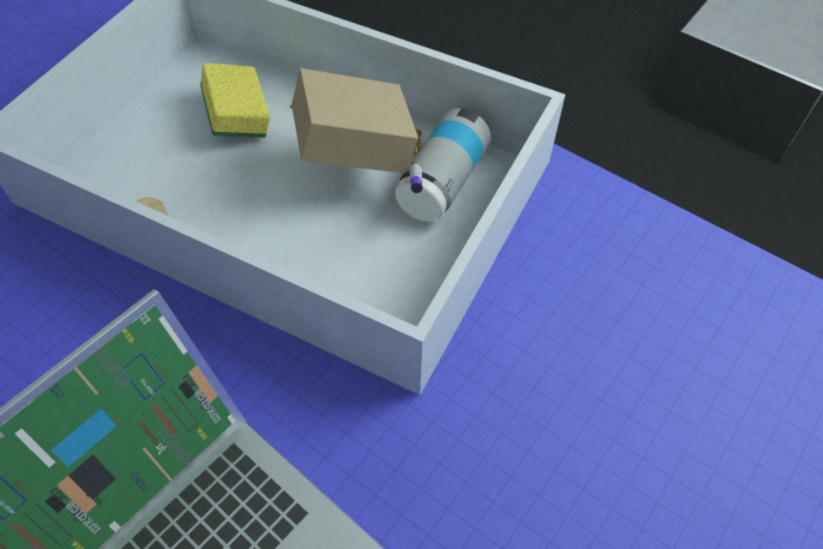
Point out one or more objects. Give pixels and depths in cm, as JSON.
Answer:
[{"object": "jar", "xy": [444, 164], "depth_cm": 91.4}, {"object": "sponge", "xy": [234, 100], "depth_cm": 99.7}]

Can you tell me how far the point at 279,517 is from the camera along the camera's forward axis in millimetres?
724

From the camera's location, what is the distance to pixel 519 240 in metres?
0.940

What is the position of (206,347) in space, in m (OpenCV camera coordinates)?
(-0.237, 0.085, 0.846)

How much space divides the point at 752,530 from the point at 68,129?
0.955 metres

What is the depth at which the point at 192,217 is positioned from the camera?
3.121 ft

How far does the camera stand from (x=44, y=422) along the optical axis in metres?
0.621

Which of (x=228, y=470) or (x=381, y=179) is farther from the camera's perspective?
(x=381, y=179)

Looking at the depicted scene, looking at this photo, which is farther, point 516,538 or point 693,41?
point 693,41

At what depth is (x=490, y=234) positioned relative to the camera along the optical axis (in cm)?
82.8

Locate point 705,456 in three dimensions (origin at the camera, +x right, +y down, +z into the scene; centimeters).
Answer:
(31.1, 19.3, 77.8)

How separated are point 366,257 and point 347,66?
307 mm

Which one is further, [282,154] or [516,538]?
[282,154]

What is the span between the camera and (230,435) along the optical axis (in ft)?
2.535

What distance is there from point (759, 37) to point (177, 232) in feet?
5.871

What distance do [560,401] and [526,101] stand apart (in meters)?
0.385

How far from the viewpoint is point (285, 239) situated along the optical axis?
0.932 meters

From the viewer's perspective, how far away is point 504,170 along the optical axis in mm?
1005
